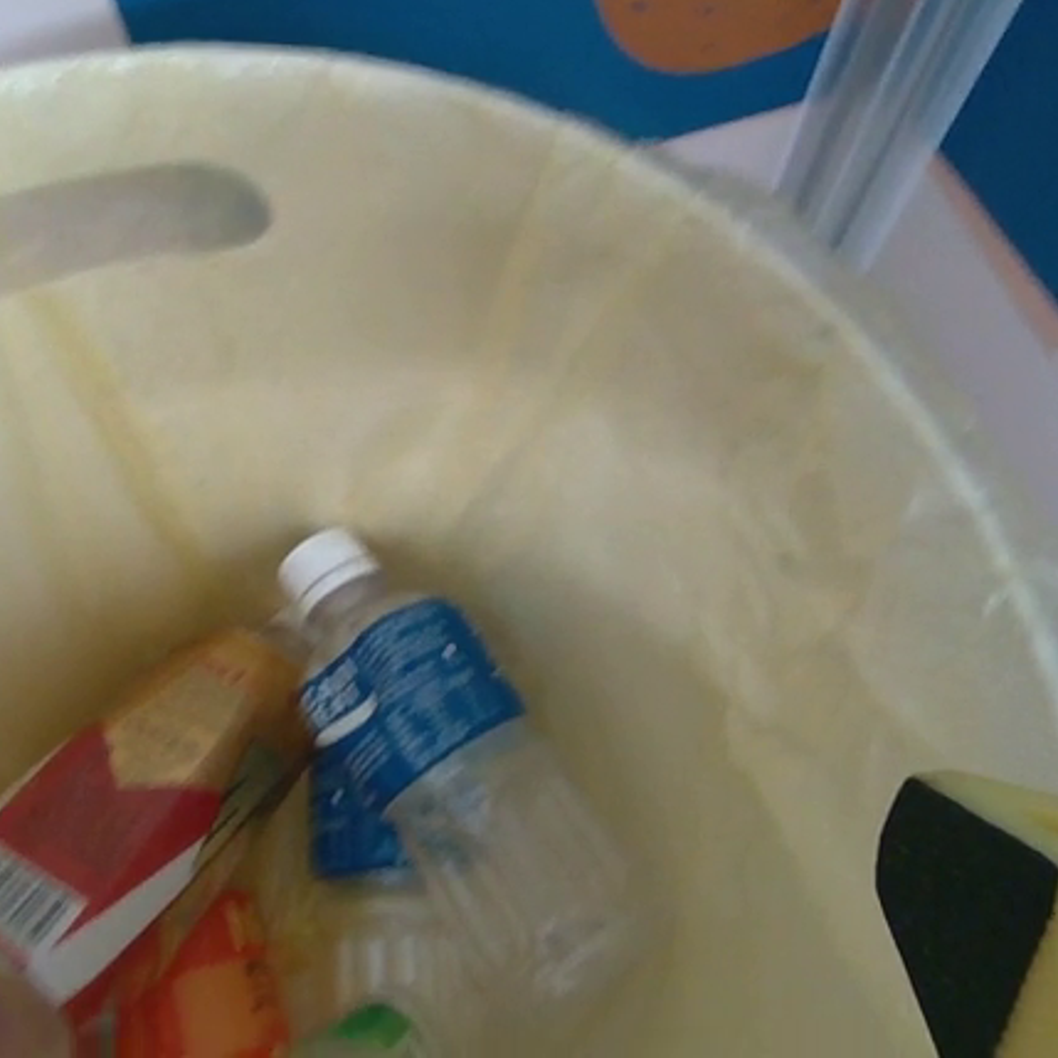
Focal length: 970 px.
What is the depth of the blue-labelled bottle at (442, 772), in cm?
29.5
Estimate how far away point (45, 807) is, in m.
0.279
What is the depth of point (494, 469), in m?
0.268
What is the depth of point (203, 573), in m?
0.335
